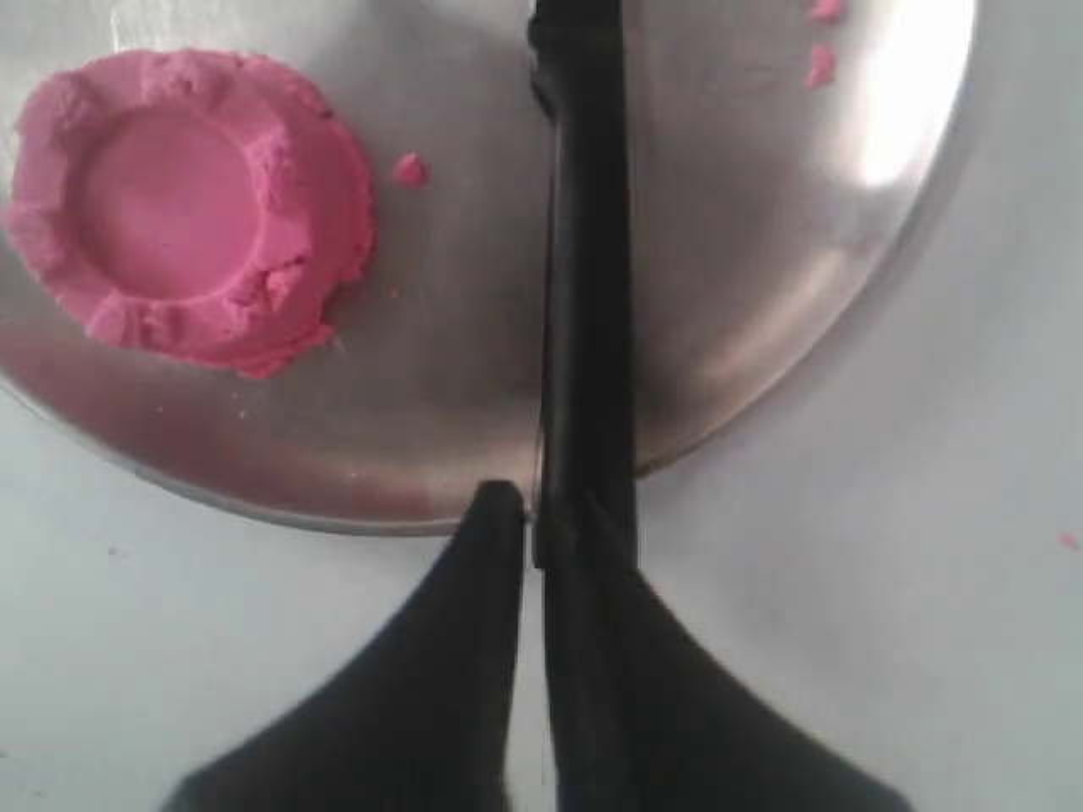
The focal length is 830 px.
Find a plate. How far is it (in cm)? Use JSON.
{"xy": [811, 303], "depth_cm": 20.4}
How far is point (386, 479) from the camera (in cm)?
20.8
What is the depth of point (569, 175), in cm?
18.3
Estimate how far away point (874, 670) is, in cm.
21.6
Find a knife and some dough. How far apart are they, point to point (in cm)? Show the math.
Knife: pixel (584, 252), depth ≈ 17.7 cm
Dough: pixel (185, 203), depth ≈ 17.6 cm
Difference across the image ≈ 8.4 cm
Depth difference = 17.7 - 17.6 = 0.1 cm
Total distance = sqrt(difference across the image^2 + depth difference^2) = sqrt(8.4^2 + 0.1^2) = 8.4 cm
